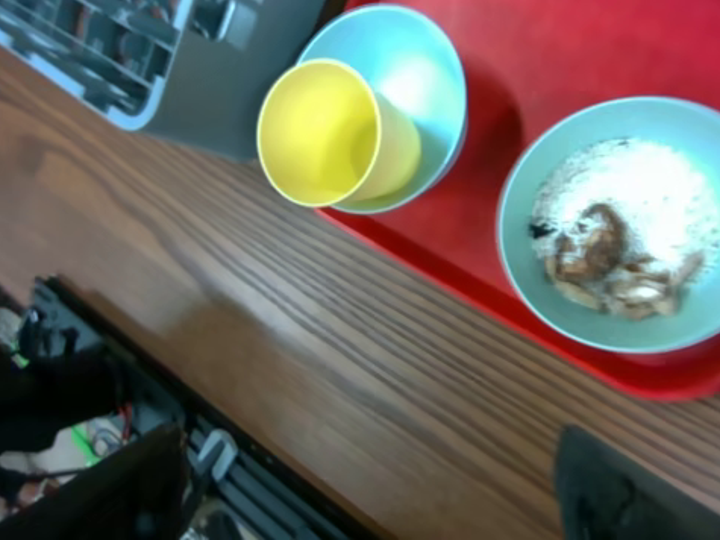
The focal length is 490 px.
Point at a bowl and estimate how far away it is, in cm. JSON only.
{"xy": [672, 122], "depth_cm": 23.3}
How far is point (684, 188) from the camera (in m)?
0.25
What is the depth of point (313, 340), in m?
0.37
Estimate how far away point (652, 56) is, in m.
0.26
